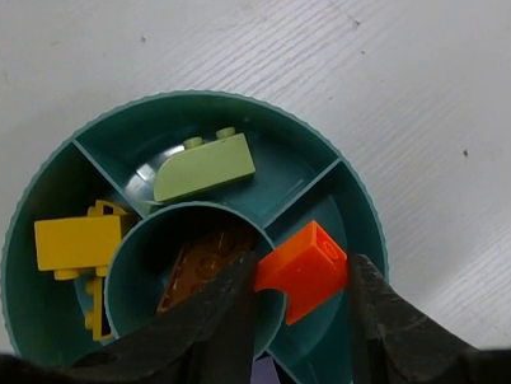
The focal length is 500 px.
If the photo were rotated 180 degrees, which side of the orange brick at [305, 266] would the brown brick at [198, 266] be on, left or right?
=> right
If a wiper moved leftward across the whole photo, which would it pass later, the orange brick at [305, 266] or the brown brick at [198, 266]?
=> the brown brick
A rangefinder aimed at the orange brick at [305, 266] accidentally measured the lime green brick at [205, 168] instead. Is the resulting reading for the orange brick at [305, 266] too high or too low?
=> too high
